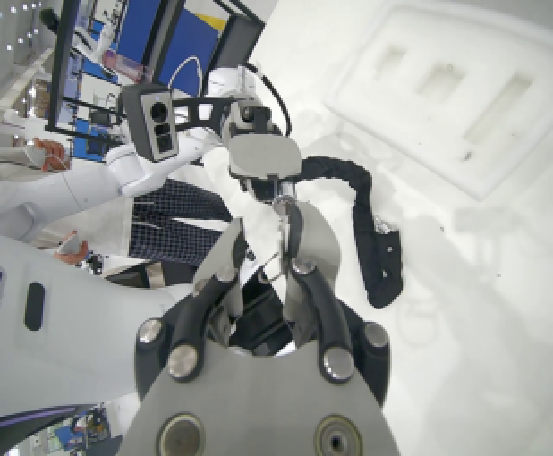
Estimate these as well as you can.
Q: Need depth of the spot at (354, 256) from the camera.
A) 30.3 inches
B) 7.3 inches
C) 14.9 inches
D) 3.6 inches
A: C
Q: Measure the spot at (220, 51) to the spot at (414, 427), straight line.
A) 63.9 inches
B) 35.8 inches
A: A
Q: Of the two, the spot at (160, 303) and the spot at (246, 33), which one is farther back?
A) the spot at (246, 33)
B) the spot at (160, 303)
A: A
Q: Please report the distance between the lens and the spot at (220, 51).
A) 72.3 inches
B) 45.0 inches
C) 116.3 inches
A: B
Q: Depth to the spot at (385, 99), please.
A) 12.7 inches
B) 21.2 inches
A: A
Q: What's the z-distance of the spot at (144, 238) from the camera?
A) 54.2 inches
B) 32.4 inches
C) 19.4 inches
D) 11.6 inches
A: B
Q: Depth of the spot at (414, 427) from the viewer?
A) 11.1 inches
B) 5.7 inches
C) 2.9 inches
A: A
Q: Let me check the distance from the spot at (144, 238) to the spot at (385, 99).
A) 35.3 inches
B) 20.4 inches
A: A
